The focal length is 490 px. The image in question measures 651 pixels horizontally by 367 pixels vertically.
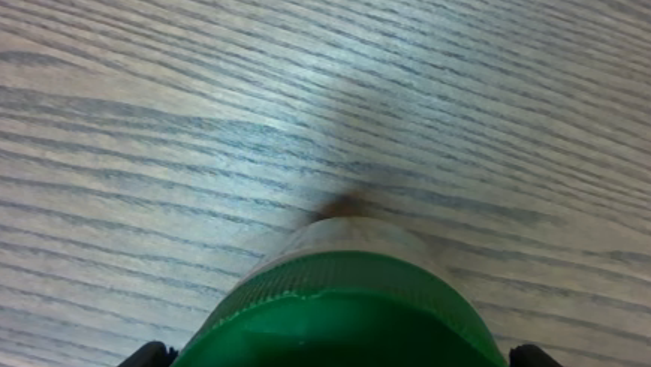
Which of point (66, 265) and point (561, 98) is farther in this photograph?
point (66, 265)

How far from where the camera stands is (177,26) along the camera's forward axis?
0.18 metres

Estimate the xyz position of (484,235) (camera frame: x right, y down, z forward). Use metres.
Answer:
(0.060, 0.020, 0.181)

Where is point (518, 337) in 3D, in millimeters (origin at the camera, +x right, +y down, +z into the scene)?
(76, 60, 184)

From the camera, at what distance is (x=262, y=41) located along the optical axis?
0.18 m

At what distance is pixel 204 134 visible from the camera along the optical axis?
0.605ft

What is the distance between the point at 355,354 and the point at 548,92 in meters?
0.14

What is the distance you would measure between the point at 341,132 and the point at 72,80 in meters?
0.10

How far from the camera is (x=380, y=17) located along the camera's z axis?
0.574 feet

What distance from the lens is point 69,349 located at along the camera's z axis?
19.8 cm

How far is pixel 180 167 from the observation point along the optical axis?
0.19 metres

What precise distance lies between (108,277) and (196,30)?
0.329ft

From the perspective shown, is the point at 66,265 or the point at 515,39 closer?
the point at 515,39

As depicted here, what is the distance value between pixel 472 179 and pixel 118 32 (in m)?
0.14

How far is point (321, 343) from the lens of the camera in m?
0.07

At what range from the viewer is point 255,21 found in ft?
0.59

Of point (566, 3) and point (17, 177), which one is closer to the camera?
point (566, 3)

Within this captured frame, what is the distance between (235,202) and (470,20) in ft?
0.36

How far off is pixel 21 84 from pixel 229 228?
93mm

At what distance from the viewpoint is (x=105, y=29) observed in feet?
0.60

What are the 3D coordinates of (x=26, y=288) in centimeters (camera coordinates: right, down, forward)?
(-11.7, 4.1, 19.6)
